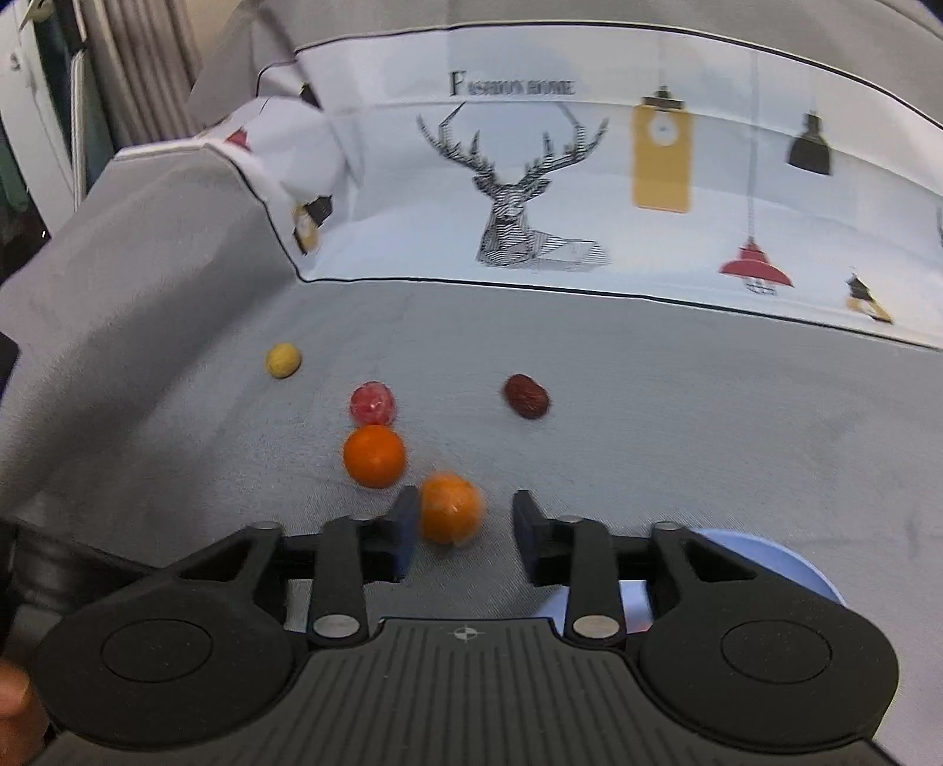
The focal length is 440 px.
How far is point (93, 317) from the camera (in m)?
0.205
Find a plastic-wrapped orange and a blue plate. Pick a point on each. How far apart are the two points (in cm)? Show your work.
Plastic-wrapped orange: at (453, 504), depth ≈ 21.2 cm
Blue plate: at (771, 554), depth ≈ 17.4 cm
Difference across the image ≈ 16.3 cm
Depth difference = 21.2 - 17.4 = 3.8 cm
Total distance = √(difference across the image² + depth difference²) = √(16.3² + 3.8²) = 16.7 cm
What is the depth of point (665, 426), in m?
0.260
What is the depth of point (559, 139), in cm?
38.3
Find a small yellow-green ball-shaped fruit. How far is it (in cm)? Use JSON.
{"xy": [283, 360], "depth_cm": 31.6}
